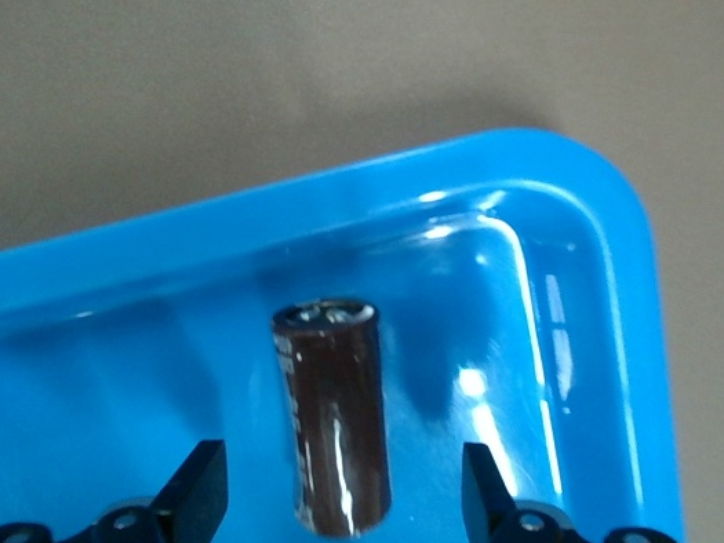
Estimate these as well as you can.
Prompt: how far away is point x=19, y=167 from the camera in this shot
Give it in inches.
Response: Roughly 6.0 inches

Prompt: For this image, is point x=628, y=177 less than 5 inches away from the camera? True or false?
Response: False

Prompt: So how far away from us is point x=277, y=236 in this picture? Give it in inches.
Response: Roughly 4.9 inches

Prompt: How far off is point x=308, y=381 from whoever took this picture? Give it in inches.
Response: Roughly 5.4 inches

